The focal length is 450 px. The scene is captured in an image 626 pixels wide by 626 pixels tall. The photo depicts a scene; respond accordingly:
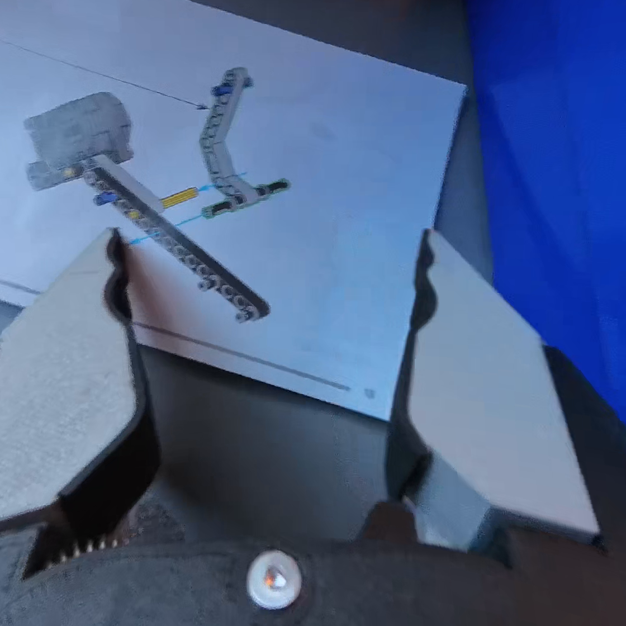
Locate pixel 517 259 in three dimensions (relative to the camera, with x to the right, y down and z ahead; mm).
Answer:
(62, -18, 145)

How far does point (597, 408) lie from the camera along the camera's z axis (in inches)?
3.24

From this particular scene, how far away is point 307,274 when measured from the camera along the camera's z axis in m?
0.151

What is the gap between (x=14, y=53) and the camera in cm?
14.5

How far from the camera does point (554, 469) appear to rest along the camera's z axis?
0.237ft

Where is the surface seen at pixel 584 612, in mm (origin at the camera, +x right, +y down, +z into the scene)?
(30, 33, 58)

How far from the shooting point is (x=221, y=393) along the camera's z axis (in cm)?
14.3

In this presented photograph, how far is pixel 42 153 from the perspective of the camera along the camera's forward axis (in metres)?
0.142

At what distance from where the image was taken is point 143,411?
73mm

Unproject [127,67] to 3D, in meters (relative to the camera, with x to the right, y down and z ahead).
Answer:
(-0.069, -0.091, 0.151)

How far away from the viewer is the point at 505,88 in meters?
0.149

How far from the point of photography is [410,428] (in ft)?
0.247
